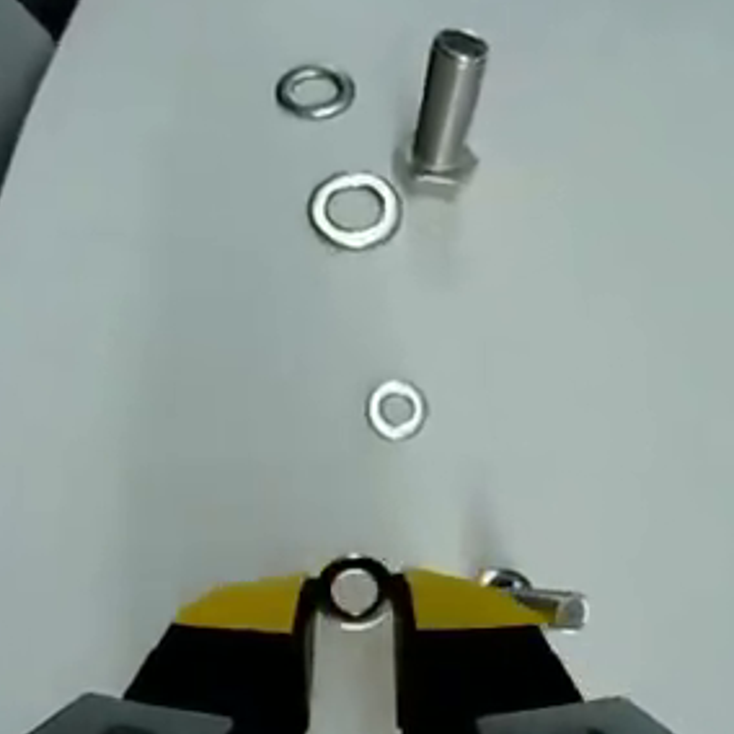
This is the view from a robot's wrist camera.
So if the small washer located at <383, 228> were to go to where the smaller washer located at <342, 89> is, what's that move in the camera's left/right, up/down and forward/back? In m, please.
left 0.015, up 0.074, forward 0.032
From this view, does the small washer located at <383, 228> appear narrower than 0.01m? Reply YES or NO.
NO.
